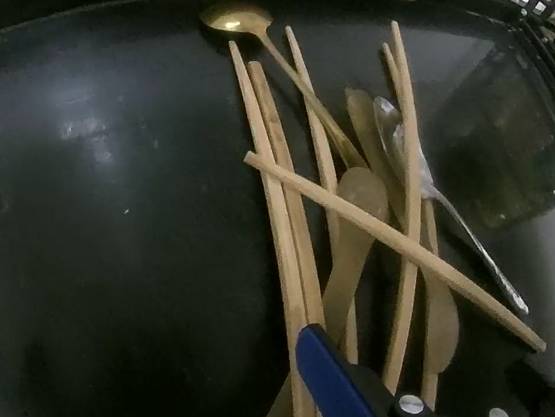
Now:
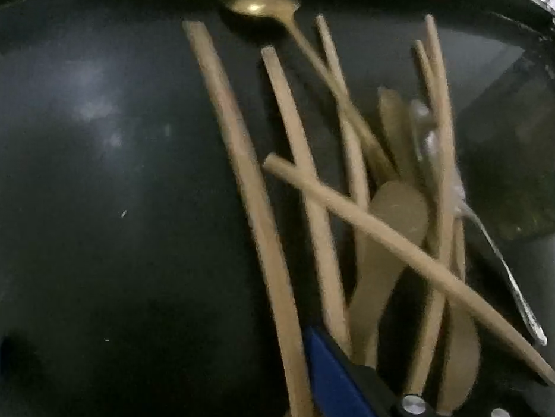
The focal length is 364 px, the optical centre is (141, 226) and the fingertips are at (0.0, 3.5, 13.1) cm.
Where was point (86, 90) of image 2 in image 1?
[82, 104]
